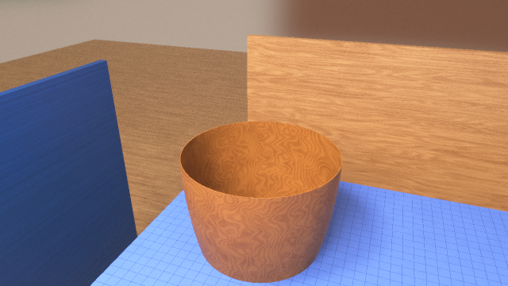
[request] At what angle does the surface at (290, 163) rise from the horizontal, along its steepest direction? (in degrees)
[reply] 84
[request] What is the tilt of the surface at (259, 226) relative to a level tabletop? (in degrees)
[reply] 87
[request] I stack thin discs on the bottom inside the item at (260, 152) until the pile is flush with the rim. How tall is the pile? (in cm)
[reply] 16.9
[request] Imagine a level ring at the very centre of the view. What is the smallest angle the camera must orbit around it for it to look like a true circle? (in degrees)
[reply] 64
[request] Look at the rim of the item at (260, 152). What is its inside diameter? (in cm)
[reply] 25.7
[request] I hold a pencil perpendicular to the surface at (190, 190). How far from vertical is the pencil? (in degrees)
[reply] 87
